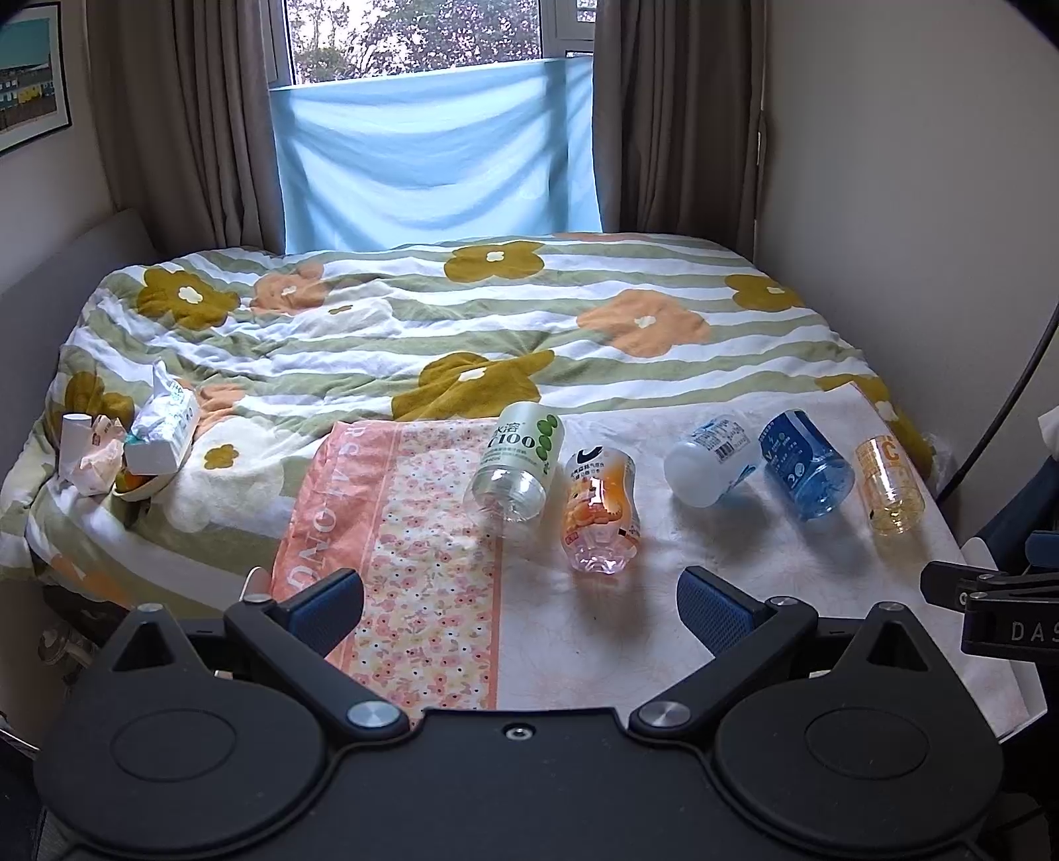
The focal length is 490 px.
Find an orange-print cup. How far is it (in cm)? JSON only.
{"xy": [599, 506], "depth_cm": 34.5}
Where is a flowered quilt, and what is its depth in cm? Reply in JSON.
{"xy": [462, 318], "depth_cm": 105.4}
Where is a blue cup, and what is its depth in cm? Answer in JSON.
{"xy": [807, 463], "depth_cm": 37.2}
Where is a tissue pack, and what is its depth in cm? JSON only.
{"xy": [162, 431], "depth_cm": 65.4}
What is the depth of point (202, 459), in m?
0.73
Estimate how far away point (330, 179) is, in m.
1.43
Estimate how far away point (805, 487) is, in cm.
37.1
